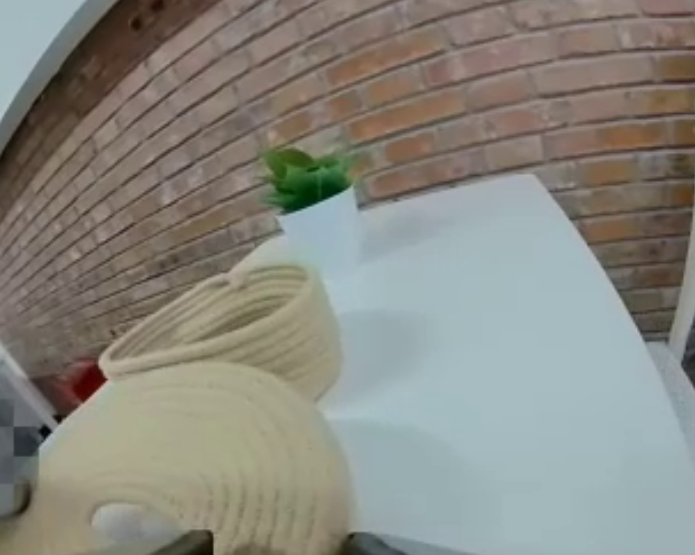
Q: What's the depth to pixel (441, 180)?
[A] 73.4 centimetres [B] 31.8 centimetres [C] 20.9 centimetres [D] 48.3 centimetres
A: [A]
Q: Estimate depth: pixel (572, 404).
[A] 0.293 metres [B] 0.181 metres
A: [B]
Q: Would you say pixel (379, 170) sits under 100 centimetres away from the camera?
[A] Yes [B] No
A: [A]
